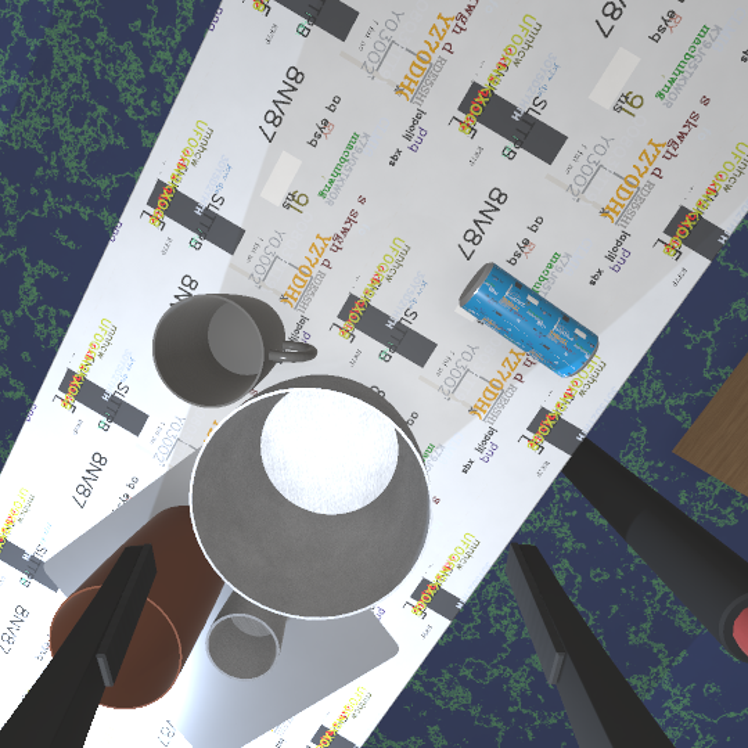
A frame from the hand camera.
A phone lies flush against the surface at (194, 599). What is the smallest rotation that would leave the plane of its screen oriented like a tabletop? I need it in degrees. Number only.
90
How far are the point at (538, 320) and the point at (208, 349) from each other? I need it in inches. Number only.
13.5
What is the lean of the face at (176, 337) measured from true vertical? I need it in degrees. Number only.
2
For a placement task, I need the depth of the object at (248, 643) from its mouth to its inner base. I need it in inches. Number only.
2.6
